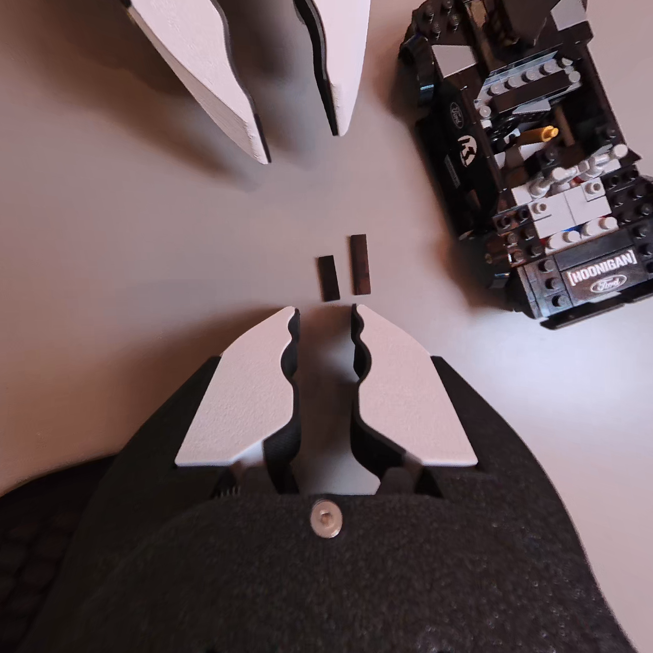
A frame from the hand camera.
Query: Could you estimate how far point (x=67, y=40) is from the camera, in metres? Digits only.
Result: 0.156
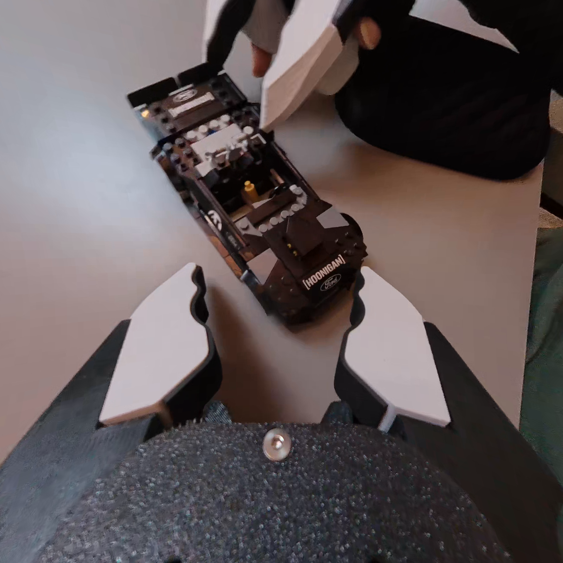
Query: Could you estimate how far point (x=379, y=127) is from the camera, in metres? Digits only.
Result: 0.180
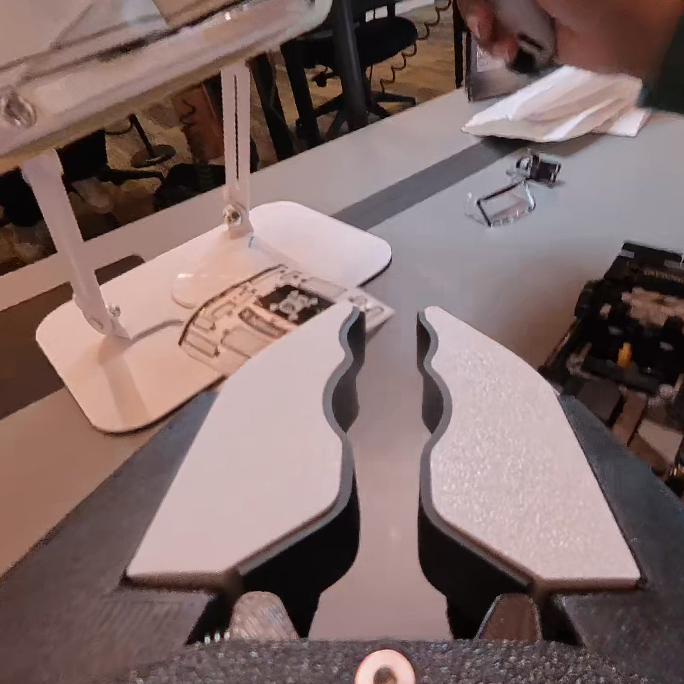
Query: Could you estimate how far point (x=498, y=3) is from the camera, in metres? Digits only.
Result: 0.253
